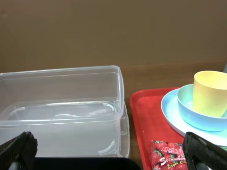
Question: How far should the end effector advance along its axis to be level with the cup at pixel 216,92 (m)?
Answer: 0.168 m

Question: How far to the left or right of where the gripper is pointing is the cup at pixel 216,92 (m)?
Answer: 0.189 m to the right

